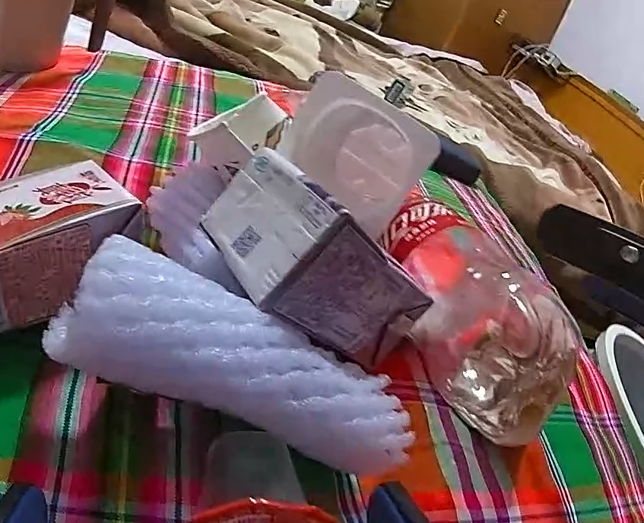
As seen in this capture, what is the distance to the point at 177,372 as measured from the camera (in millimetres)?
103

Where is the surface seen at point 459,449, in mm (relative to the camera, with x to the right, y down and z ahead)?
(64, 78, 188)

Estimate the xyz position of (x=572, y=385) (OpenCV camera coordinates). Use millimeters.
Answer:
(175, 72, 279)

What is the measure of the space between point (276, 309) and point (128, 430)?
2.39 inches

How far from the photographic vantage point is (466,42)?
6.606 feet

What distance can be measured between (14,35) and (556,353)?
0.425 m

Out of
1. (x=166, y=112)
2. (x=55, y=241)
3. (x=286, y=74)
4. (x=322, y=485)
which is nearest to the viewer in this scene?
(x=55, y=241)

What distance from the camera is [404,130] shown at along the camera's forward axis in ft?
0.645

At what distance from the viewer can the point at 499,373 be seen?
0.550 feet

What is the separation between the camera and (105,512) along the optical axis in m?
0.106

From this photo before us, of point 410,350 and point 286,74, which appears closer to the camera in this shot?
point 410,350

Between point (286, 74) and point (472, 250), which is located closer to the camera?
point (472, 250)

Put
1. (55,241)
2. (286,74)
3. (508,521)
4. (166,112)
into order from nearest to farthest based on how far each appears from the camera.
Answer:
(55,241), (508,521), (166,112), (286,74)

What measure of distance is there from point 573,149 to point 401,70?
598mm

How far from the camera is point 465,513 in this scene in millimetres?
161

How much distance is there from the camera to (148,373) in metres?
0.100

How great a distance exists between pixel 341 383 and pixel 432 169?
373 millimetres

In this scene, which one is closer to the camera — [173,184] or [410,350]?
[173,184]

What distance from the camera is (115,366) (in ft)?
0.316

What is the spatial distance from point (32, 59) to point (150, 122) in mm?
147

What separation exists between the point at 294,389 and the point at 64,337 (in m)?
0.059

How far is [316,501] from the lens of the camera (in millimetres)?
139

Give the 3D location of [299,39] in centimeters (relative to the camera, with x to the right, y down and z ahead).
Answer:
(-2.7, -55.4, 107.8)
